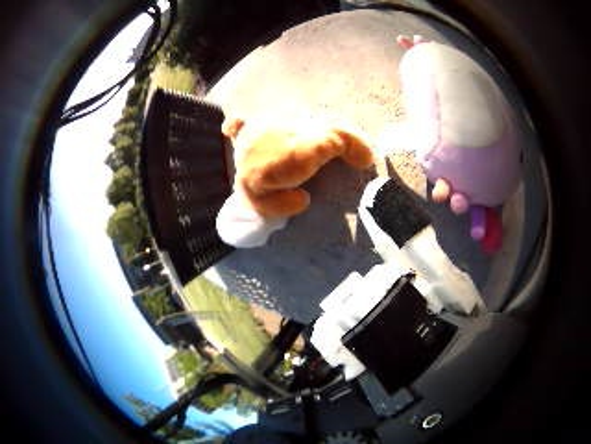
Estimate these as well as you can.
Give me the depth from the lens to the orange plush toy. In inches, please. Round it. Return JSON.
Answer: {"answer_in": 4}
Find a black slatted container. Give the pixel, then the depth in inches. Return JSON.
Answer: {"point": [183, 184], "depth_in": 7}
